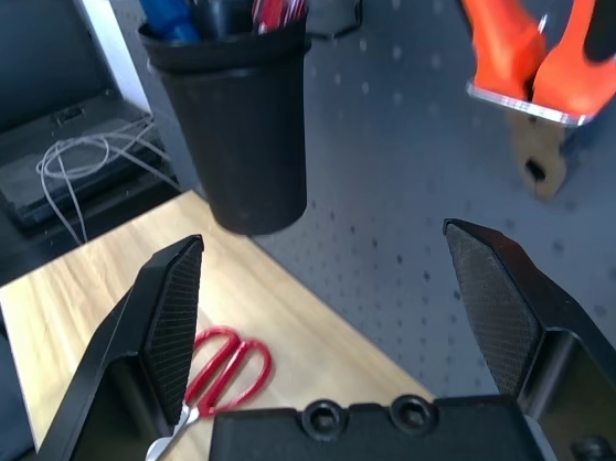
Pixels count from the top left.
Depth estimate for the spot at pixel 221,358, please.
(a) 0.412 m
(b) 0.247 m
(a) 0.412 m
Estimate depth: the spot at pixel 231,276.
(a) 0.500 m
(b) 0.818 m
(a) 0.500 m
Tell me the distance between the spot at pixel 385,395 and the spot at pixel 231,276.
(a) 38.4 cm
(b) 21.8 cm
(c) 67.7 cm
(b) 21.8 cm
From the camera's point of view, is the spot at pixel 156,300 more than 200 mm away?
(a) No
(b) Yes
(a) No
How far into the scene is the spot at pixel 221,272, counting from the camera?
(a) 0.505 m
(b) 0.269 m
(a) 0.505 m
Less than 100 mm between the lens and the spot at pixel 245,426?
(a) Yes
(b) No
(a) Yes
